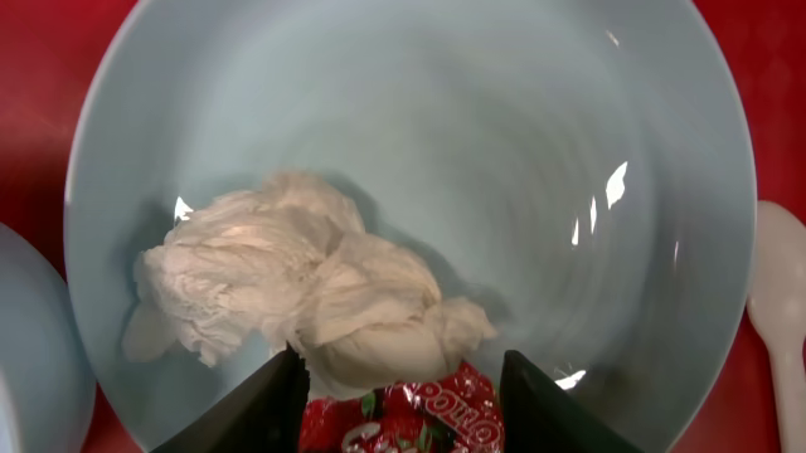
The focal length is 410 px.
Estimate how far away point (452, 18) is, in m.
0.126
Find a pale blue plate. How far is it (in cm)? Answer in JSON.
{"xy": [522, 125], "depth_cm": 13.2}
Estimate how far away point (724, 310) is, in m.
0.127
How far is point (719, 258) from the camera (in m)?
0.129
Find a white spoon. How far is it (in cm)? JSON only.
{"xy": [776, 303], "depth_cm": 14.9}
